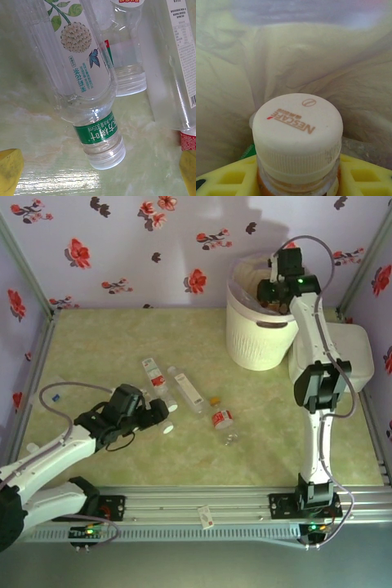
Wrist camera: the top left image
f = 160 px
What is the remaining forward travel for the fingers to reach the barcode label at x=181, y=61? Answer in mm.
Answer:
107mm
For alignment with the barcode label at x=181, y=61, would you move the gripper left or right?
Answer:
right
